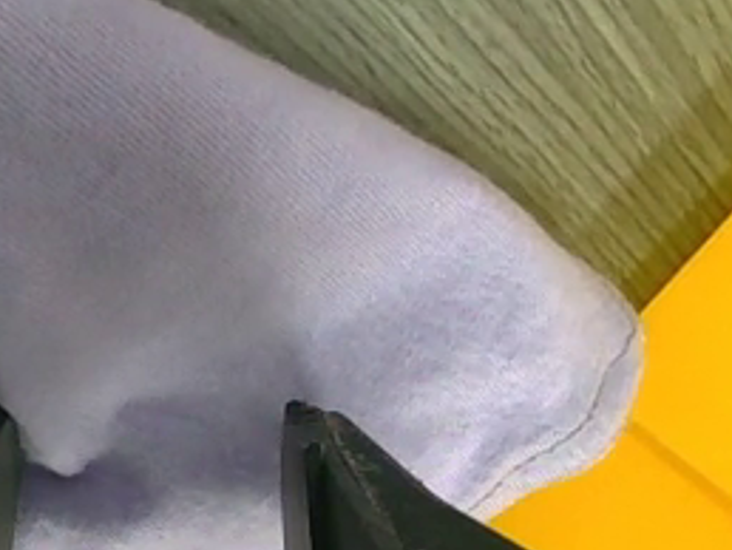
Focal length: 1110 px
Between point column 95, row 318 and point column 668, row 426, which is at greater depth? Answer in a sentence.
Point column 668, row 426 is the farther one.
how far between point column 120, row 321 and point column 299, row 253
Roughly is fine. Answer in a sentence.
They're about 26 millimetres apart.
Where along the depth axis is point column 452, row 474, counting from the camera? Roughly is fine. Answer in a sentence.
It's roughly 188 millimetres from the lens.
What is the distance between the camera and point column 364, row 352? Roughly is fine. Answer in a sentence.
It's about 164 millimetres away.
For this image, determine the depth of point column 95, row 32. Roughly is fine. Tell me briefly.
120 millimetres from the camera.
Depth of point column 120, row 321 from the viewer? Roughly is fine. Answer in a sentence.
It's about 141 millimetres away.
